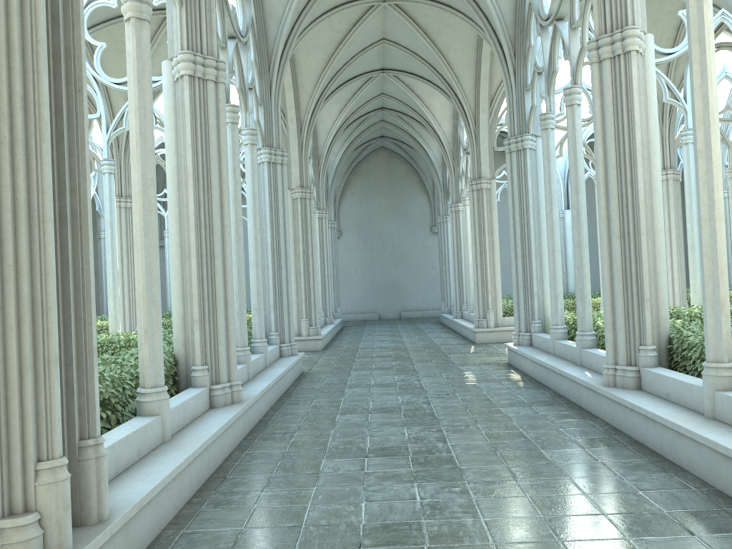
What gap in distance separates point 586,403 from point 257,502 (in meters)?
4.27

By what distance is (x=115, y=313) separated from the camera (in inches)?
452

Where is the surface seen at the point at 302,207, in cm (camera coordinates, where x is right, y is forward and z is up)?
(-160, 1586, 167)

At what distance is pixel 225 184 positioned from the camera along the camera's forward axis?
6.85 meters

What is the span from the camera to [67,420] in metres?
3.33

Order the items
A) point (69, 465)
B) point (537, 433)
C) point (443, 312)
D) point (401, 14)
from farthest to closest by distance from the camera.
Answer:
1. point (443, 312)
2. point (401, 14)
3. point (537, 433)
4. point (69, 465)

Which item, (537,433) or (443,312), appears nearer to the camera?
(537,433)

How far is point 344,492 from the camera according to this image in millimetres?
4779

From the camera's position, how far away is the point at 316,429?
692cm

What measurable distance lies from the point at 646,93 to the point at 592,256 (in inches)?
906

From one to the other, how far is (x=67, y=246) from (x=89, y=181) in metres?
0.38

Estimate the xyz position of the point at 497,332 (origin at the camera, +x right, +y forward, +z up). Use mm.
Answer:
(3243, 15587, -1415)

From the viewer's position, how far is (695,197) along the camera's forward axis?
444 inches

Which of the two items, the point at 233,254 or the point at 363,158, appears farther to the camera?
the point at 363,158

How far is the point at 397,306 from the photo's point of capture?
28.6 meters

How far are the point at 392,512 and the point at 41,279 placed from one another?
2.68 metres

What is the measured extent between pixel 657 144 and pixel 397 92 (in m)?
14.2

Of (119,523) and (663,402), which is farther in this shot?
(663,402)

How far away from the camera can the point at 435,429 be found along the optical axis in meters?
6.69

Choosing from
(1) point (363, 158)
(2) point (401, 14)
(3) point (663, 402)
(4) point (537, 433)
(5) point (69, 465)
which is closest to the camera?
(5) point (69, 465)

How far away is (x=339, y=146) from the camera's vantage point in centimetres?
2350

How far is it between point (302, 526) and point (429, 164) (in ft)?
68.7

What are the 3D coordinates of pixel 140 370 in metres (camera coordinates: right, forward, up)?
(-1.84, 5.18, -0.79)
